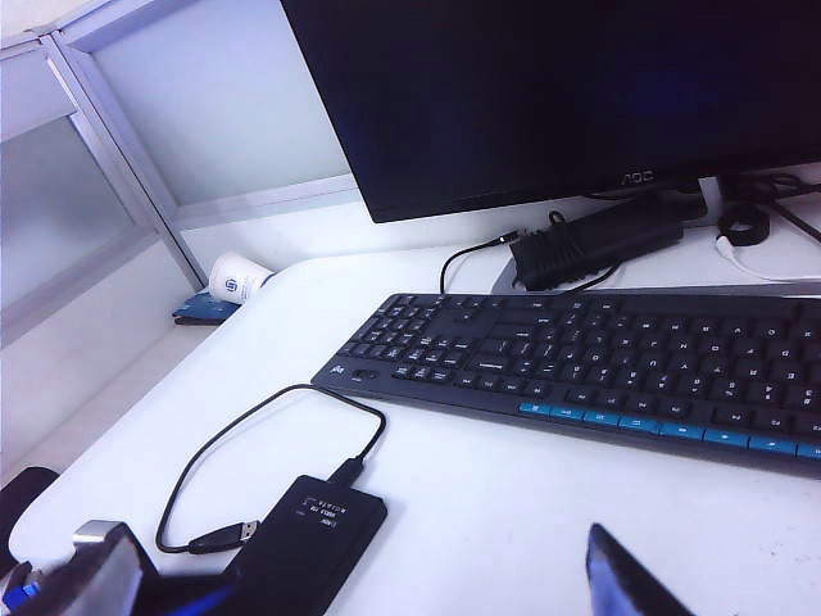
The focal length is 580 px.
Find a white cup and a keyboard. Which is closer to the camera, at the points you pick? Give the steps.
White cup: pixel (235, 279), depth ≈ 82.9 cm
Keyboard: pixel (711, 377), depth ≈ 35.8 cm
Depths: 35.8 < 82.9
Answer: keyboard
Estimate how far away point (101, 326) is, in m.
0.837
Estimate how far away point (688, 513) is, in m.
0.313
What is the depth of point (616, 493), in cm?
33.9
